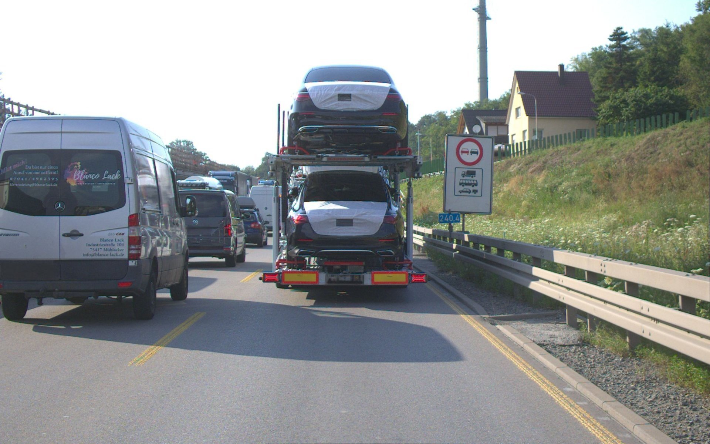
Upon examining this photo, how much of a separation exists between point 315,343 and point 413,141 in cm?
645

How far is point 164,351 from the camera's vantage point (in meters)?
13.2

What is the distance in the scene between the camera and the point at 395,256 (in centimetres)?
1895

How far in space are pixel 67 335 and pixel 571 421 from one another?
775cm

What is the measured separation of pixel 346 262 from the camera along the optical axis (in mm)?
20655

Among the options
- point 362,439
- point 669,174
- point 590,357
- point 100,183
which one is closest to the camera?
point 362,439

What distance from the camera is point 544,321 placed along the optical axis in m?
17.1

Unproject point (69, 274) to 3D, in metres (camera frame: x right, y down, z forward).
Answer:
(-3.38, 0.68, 15.12)

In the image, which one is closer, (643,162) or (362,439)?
(362,439)

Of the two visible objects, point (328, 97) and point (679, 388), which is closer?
point (679, 388)

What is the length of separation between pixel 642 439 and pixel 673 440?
0.39 m

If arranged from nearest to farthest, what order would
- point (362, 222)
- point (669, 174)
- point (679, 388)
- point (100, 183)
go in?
point (679, 388), point (100, 183), point (362, 222), point (669, 174)

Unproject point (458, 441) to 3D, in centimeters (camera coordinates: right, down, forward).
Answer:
(69, 146, 828)

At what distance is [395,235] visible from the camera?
62.1 feet

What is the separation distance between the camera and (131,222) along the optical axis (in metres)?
15.2

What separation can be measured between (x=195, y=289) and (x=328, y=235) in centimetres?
487

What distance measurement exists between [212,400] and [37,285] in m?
6.06

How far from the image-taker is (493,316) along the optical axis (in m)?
17.4

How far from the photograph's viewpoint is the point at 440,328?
15596mm

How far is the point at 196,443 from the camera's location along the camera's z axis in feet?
26.7

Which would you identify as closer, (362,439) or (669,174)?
(362,439)

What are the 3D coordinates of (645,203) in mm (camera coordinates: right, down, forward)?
(13130, -637, 56762)

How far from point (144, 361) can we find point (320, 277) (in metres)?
6.98
